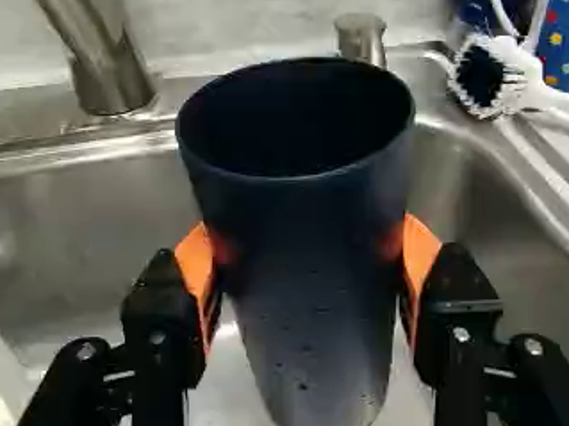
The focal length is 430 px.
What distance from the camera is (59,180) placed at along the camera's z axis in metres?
0.315

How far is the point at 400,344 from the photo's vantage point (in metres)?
0.431

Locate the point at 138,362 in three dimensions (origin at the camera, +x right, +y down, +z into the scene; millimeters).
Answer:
(-40, 40, 126)

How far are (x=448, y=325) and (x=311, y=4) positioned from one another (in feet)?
1.126

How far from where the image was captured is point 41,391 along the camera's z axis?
11.9cm

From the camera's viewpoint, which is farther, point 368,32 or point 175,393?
point 368,32

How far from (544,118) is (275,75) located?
0.264m

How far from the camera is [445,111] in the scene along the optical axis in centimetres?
33.8

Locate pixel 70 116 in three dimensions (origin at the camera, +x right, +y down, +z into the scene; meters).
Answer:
(-0.161, -0.073, 0.321)

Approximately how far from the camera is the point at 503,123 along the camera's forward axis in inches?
12.71

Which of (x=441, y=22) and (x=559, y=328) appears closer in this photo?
(x=559, y=328)

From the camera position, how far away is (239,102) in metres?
0.169

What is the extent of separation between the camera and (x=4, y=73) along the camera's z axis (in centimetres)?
36.2

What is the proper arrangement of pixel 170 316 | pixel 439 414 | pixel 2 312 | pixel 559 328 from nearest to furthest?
1. pixel 439 414
2. pixel 170 316
3. pixel 559 328
4. pixel 2 312

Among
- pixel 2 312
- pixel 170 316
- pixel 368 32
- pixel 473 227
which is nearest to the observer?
pixel 170 316

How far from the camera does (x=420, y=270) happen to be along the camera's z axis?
15.1 centimetres

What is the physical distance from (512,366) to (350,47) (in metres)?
0.267

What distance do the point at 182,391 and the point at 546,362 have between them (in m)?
0.097

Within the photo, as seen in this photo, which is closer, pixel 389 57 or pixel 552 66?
pixel 552 66

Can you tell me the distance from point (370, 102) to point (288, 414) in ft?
0.452

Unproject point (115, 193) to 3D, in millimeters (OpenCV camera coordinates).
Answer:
(-128, -16, 331)

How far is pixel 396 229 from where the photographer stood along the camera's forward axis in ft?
0.463

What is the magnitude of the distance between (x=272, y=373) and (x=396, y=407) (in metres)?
0.268
